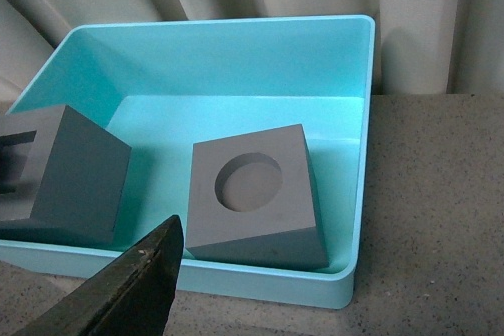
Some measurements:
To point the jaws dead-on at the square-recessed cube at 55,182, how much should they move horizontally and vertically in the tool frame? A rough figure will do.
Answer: 194 millimeters to the left / 106 millimeters down.
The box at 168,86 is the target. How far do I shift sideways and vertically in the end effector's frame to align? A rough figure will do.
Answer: 171 millimeters to the left / 113 millimeters down.
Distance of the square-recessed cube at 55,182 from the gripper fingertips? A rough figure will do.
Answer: 273 millimeters.
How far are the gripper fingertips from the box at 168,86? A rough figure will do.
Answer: 413 millimeters.
